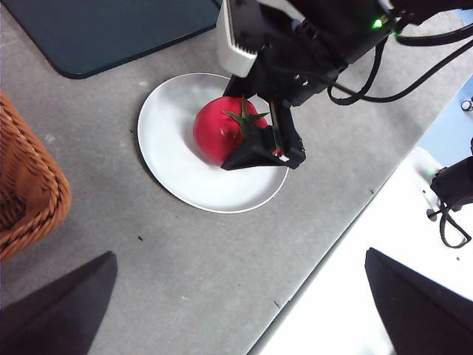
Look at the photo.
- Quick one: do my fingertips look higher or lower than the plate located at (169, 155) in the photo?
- The fingertips are lower in the photo.
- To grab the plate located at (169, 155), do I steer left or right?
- Left, judging by the image.
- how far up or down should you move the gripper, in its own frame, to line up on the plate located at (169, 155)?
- Move the gripper 0.039 meters down.
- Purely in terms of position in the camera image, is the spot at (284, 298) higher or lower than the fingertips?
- In the camera image, the spot at (284, 298) appears lower than the fingertips.
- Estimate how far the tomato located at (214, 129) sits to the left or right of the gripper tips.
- About 0.030 meters to the left, I think.
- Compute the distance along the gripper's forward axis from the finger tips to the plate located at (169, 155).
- 0.261 meters from the fingertips.
